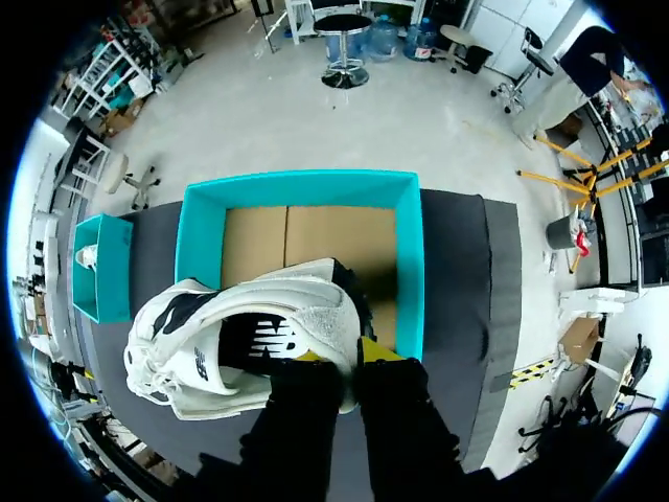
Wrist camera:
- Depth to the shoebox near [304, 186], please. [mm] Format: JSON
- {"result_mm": 320}
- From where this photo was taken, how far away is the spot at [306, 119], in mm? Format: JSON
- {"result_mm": 1296}
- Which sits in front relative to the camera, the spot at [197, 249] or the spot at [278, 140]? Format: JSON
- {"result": "spot at [197, 249]"}
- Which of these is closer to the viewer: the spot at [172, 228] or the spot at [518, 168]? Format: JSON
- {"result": "spot at [172, 228]"}
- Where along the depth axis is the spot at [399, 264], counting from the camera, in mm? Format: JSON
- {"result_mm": 382}
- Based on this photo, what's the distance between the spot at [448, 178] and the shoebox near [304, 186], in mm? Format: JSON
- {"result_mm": 1214}
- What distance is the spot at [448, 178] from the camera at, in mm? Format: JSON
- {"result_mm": 1236}
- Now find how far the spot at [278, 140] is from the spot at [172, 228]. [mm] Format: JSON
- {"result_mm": 1121}
